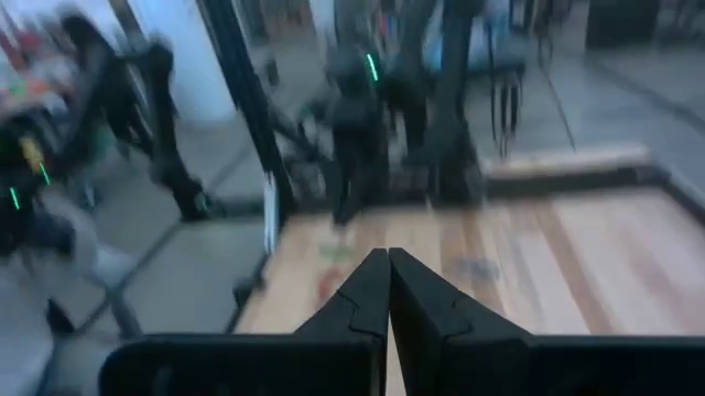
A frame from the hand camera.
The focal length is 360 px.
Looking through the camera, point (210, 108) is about 431.0 cm away.
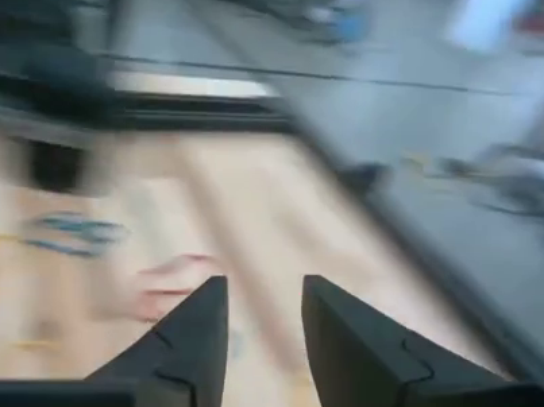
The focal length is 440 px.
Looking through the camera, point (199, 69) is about 311.1 cm away.
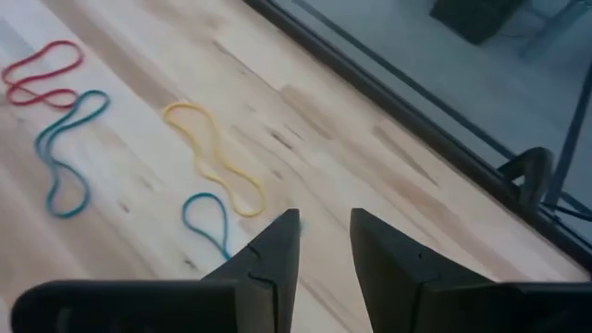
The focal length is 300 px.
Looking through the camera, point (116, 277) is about 23.1 cm away.
